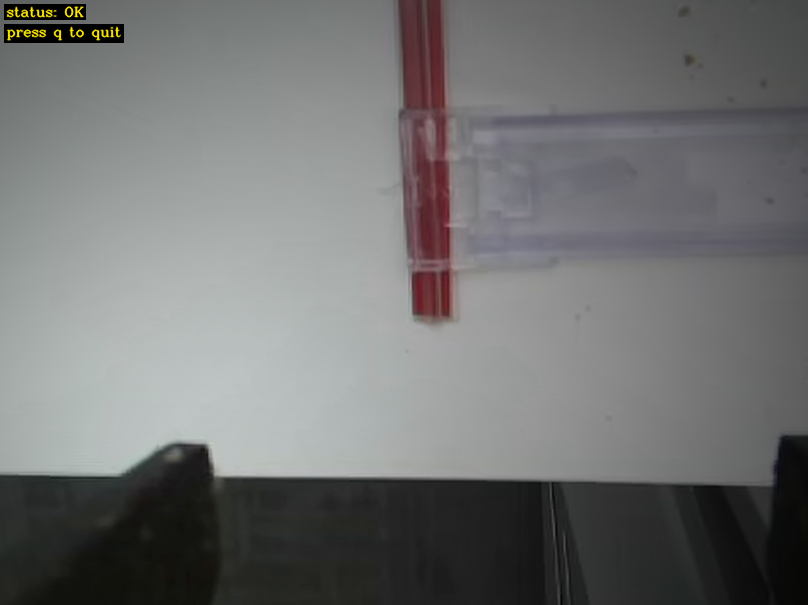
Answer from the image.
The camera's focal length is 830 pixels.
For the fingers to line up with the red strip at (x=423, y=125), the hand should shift 1.6cm to the left.
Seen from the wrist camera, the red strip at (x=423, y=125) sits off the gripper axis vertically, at 3.7cm up.
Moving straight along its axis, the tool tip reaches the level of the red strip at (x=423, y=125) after 10.2cm.
